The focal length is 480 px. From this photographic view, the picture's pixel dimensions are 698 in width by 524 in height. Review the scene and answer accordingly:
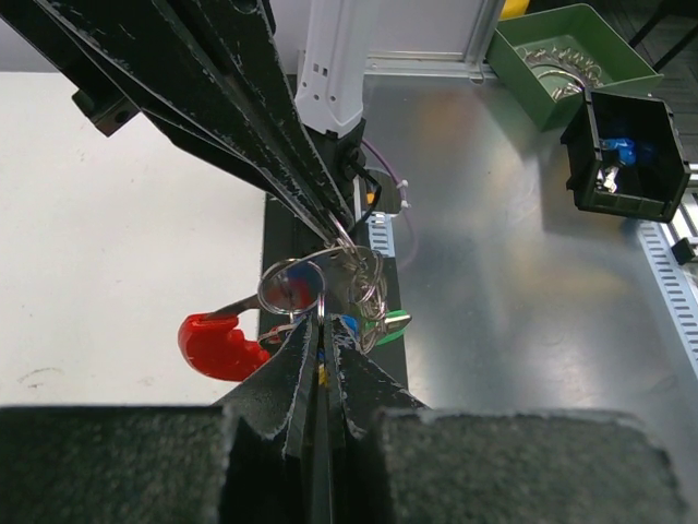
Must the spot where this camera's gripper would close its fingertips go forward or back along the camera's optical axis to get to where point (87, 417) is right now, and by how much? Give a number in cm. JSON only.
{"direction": "back", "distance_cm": 11.6}

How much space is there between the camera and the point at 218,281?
0.56 metres

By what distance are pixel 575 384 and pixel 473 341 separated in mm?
120

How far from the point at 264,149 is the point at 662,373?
588 millimetres

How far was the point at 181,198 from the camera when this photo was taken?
62.2 centimetres

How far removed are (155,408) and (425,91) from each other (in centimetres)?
80.2

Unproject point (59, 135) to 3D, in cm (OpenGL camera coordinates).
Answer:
(-41.8, 18.1, -66.1)

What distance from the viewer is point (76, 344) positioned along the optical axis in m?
0.51

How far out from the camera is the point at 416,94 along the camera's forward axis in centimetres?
76.5

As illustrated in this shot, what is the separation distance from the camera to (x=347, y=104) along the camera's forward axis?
494mm

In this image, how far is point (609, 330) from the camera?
0.58 metres

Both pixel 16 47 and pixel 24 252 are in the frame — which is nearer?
pixel 24 252

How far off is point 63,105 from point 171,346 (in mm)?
441

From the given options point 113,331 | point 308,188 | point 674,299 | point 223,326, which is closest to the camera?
point 308,188

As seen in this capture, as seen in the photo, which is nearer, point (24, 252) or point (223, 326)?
point (223, 326)

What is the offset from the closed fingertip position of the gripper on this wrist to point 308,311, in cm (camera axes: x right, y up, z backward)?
(-0.6, 0.3, -1.0)

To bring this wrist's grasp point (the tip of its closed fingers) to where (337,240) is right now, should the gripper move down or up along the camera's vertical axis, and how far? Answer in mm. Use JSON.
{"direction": "up", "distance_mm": 27}

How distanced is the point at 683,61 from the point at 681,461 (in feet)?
7.90

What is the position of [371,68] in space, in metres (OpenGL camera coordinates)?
(0.036, 0.319, -0.784)

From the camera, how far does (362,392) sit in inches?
3.33

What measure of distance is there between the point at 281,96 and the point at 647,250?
0.65 metres

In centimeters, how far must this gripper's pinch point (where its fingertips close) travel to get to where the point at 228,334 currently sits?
5.5

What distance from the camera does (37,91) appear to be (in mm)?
704

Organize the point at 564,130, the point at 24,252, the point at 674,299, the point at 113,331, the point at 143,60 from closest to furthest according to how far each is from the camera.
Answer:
the point at 143,60
the point at 113,331
the point at 24,252
the point at 674,299
the point at 564,130

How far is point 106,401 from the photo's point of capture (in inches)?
18.98

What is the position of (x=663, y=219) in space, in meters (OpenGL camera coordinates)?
(0.410, 0.055, -0.629)

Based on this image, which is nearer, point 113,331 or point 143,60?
point 143,60
